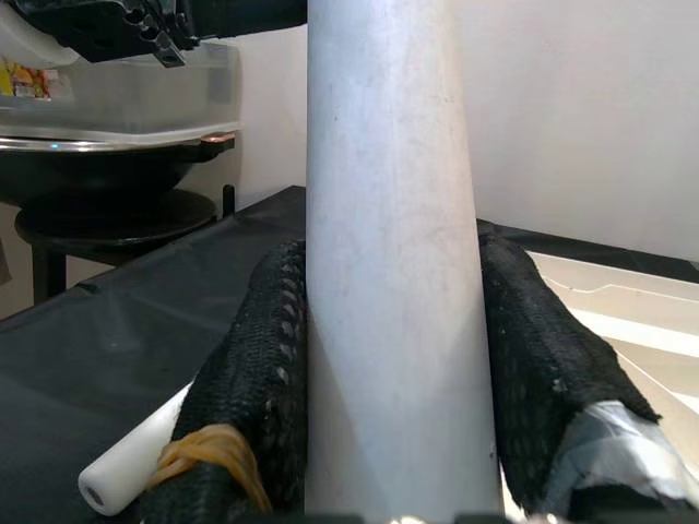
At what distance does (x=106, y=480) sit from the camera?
207mm

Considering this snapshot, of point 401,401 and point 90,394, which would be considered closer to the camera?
point 401,401

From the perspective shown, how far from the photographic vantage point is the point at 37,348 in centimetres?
31.5

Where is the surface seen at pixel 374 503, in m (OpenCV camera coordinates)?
(0.004, 0.037, 0.067)

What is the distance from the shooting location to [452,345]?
0.070m

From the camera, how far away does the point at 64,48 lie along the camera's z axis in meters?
0.162

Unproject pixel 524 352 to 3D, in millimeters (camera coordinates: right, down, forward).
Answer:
(25, 14, 63)

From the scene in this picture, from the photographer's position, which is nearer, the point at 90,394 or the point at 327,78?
the point at 327,78

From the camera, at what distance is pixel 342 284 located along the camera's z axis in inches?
2.87

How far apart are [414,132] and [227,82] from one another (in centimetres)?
70.3

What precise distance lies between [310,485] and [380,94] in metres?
0.067

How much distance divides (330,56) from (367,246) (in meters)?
0.038

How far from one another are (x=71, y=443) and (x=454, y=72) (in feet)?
0.876

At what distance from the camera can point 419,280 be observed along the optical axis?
0.233ft

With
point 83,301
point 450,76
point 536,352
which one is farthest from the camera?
point 83,301

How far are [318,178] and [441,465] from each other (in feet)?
0.171

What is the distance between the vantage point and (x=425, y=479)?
0.067 meters

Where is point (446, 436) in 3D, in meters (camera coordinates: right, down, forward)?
(0.015, 0.028, 0.068)

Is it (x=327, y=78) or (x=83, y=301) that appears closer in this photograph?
(x=327, y=78)

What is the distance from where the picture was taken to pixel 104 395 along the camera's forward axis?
0.909ft

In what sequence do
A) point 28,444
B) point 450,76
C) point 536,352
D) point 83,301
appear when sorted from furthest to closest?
point 83,301 → point 28,444 → point 450,76 → point 536,352

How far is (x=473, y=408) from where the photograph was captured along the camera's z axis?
7.0 centimetres
